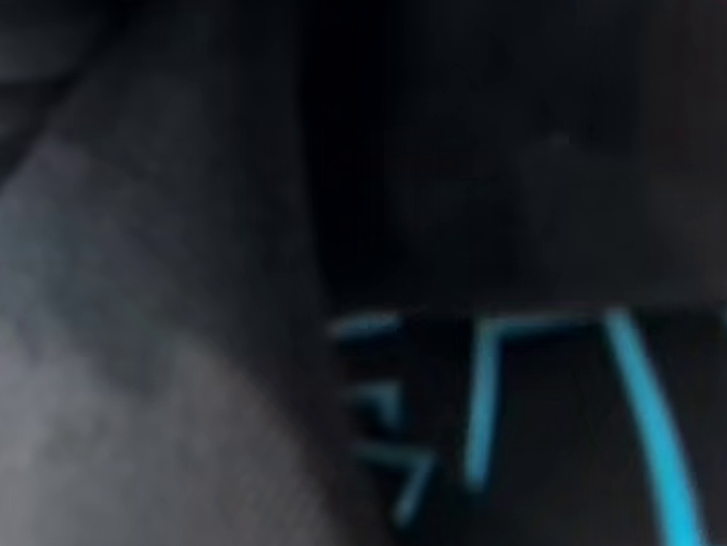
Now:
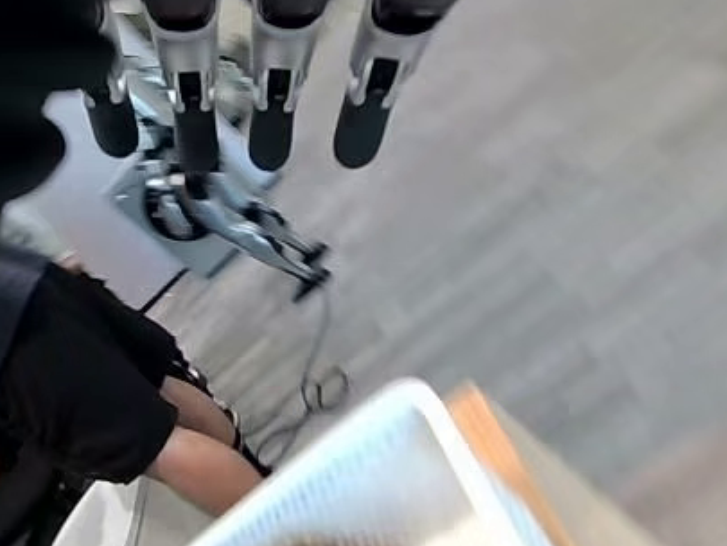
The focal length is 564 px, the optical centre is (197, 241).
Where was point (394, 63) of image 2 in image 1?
moved
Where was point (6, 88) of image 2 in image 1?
on the gripper
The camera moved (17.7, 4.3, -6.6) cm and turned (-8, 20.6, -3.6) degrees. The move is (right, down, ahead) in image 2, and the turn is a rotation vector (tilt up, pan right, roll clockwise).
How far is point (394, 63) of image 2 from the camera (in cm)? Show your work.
In image 1: it moved, so can't triangulate
Depth by eye: about 14.4 cm
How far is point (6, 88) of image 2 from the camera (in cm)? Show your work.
In image 1: it moves with the camera, so can't triangulate
Depth by eye: about 5.8 cm
